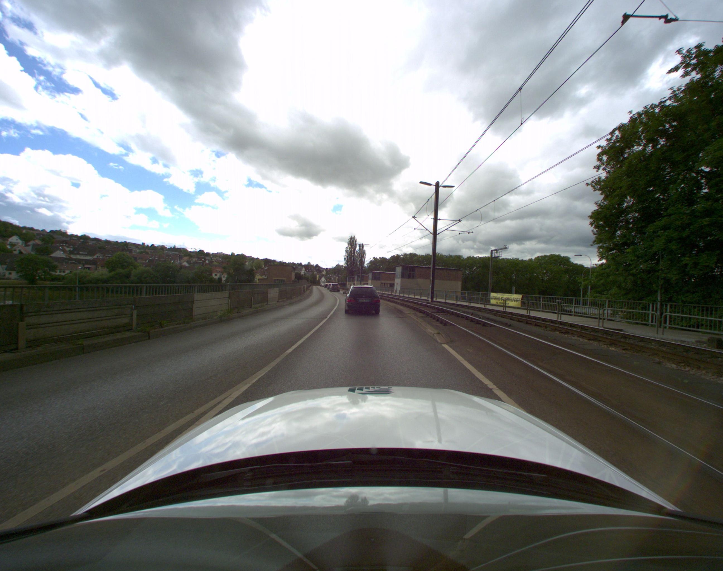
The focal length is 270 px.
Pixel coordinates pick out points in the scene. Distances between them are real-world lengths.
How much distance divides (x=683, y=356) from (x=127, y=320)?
13902 mm

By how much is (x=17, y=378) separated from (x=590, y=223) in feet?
72.8

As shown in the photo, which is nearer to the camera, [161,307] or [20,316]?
[20,316]

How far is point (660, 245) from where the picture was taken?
11979 mm

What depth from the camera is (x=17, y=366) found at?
4873 mm

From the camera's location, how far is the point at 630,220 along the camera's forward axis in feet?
47.2

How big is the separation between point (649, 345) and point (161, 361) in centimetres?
1282

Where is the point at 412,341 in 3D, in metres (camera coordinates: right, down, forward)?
(1.22, 1.52, 7.26)

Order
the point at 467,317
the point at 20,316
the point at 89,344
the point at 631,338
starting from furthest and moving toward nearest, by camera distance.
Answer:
the point at 467,317, the point at 631,338, the point at 89,344, the point at 20,316

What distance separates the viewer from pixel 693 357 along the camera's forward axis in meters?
6.92

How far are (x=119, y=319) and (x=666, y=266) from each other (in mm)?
20944

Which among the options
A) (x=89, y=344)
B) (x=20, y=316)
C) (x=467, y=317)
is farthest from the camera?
(x=467, y=317)

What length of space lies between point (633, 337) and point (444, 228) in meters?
14.1

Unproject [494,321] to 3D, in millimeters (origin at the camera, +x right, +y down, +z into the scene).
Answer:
(5213, 1502, 11046)

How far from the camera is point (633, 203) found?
47.4ft

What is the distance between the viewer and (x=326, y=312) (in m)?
13.5

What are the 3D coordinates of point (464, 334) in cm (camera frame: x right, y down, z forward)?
(284, 143, 782)

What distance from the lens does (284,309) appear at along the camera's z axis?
15042 mm

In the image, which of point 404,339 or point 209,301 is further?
point 209,301

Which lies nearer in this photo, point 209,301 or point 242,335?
point 242,335

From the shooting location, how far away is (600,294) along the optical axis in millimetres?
17103

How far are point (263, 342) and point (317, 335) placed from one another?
1500 millimetres

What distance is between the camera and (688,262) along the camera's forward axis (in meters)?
11.3
